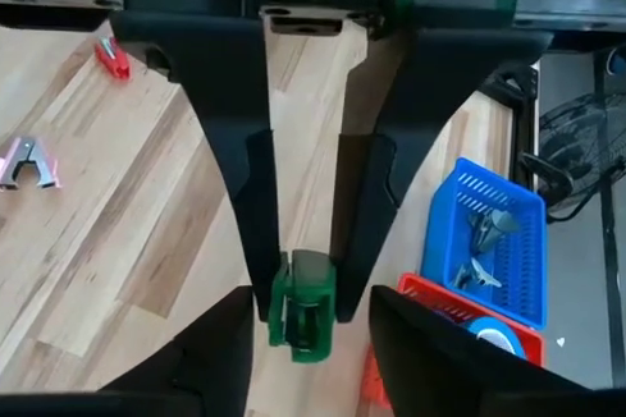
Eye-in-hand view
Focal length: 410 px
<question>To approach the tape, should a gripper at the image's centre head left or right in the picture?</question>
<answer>right</answer>
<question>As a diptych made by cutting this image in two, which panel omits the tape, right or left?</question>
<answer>left</answer>
